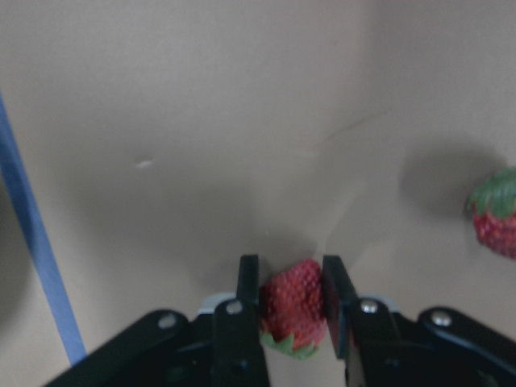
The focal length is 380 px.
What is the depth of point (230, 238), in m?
0.186
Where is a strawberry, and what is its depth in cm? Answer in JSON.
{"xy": [293, 320], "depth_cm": 10.8}
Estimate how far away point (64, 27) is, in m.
0.147
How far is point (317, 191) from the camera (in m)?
0.177
